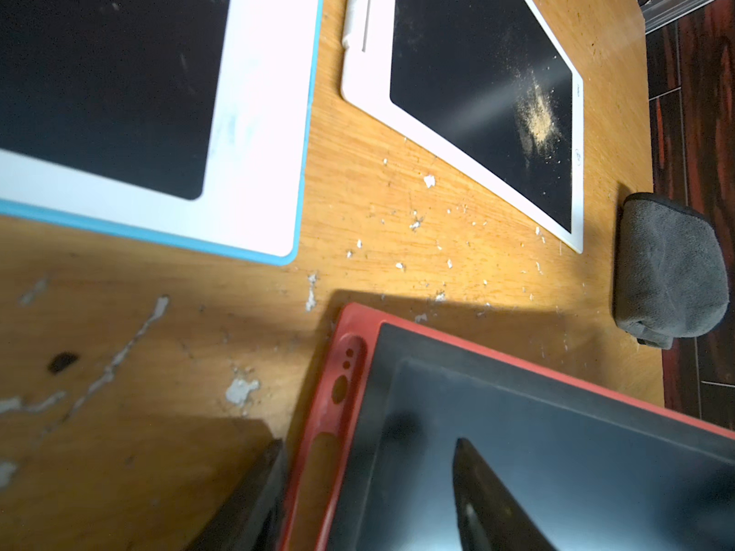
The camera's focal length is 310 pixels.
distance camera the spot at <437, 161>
15 centimetres
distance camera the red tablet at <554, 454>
13 centimetres
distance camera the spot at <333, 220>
11 centimetres
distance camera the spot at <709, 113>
51 centimetres
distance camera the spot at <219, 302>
9 centimetres
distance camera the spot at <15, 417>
6 centimetres
